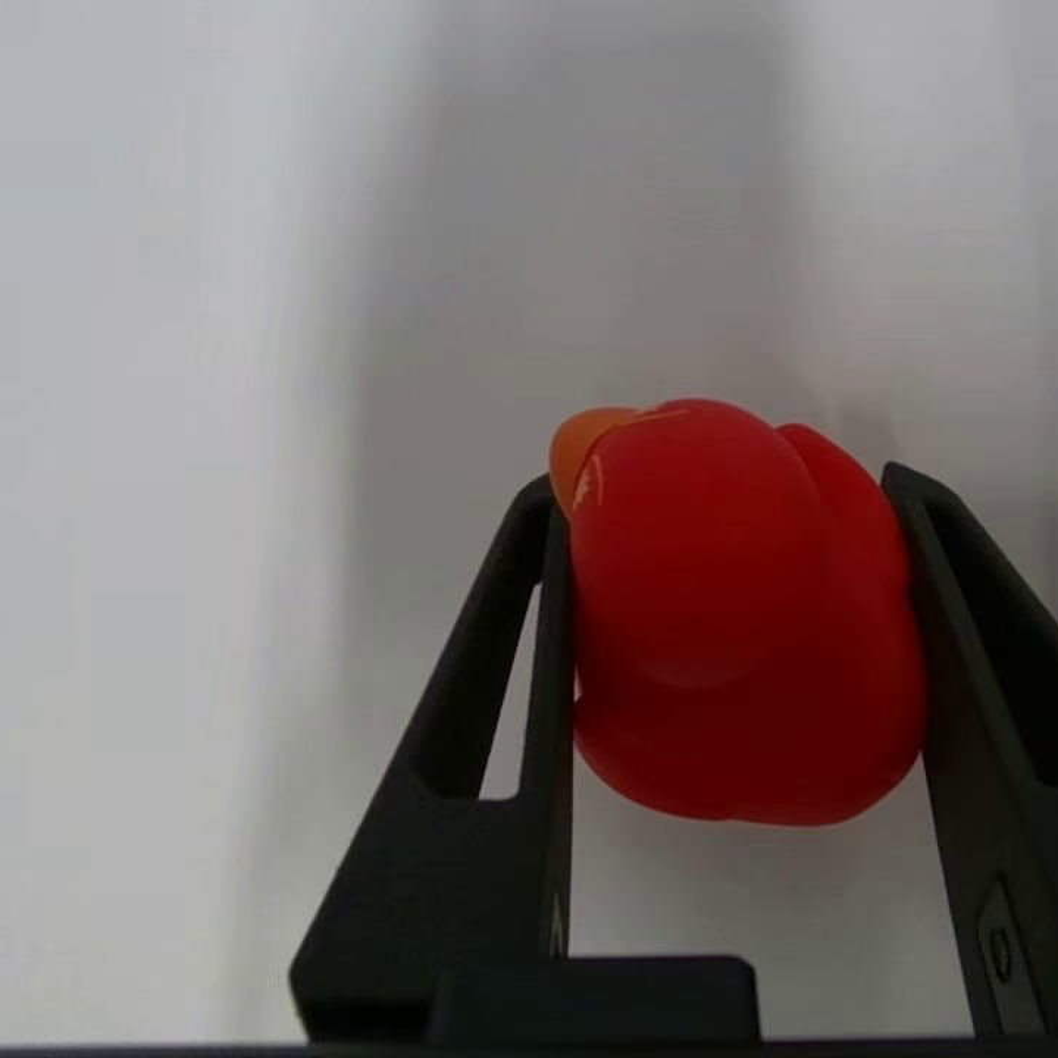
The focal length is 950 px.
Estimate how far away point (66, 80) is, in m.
0.17
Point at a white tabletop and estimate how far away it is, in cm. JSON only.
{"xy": [84, 515], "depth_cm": 15.4}
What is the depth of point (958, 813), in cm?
9.0
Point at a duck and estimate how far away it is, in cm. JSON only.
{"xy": [745, 619], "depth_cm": 9.3}
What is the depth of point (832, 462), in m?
0.11
